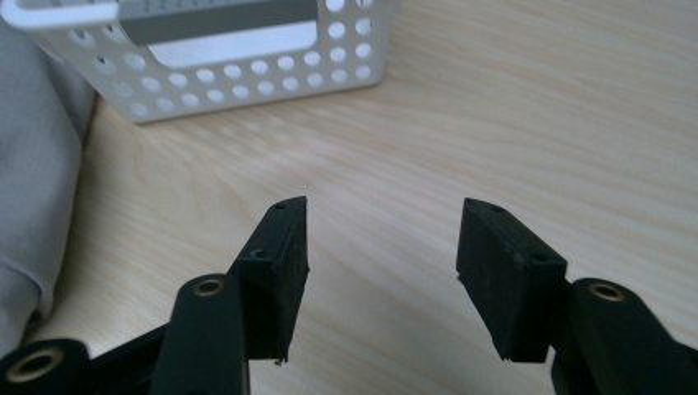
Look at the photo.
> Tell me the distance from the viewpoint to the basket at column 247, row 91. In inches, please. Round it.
8 in.
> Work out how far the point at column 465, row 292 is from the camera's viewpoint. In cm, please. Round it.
16 cm.
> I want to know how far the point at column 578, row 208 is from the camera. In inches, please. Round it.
7 in.
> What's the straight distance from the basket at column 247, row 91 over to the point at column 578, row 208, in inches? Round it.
7 in.
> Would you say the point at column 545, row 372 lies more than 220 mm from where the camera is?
No.
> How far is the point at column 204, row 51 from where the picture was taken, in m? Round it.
0.24 m.
